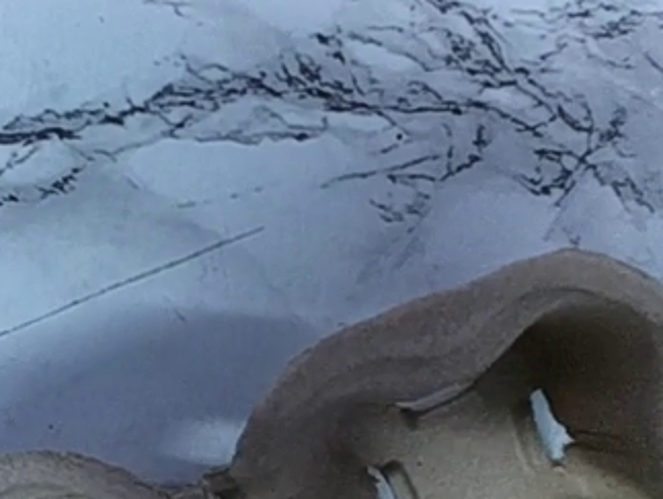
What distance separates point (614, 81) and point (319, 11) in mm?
86

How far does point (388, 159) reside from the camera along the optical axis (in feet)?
0.589

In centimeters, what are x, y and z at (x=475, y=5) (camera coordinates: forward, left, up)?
(18.4, -4.1, 6.5)

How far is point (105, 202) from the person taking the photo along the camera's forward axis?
0.171 m

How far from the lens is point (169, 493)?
13.0 cm

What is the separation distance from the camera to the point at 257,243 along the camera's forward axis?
17.5 centimetres

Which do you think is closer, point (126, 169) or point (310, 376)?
point (310, 376)

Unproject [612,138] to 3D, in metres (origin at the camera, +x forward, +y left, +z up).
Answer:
(0.187, -0.079, 0.030)

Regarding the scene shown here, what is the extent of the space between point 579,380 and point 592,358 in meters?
0.010

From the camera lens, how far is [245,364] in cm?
17.4

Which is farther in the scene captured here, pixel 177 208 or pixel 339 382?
pixel 177 208

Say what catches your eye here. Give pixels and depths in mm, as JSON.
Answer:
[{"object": "brown pulp cup carrier", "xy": [485, 452], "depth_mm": 178}]

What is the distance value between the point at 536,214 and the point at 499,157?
0.018 metres

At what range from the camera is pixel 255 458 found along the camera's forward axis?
0.437ft

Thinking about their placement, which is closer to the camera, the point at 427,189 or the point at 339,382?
the point at 339,382

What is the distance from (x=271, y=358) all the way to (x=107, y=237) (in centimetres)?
5.1

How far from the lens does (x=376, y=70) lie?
0.180 metres

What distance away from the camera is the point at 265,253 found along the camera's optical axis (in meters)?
0.175
